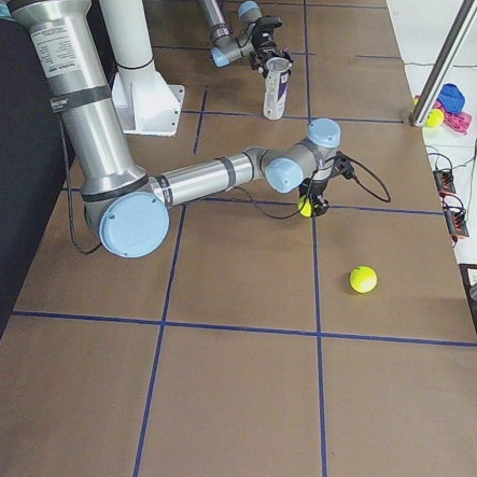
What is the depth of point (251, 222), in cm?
119.7
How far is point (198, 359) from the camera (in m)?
0.973
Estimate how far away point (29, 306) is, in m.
1.047
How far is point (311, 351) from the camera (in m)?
0.980
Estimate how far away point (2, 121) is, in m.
1.060
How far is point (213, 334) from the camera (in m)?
1.004
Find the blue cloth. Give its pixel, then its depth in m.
(452, 99), 1.648 m
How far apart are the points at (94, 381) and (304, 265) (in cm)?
60.9
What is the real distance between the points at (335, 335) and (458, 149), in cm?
95.5
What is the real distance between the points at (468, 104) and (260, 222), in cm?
111.5
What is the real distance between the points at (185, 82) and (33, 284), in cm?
93.5
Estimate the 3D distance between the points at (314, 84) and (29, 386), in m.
1.367
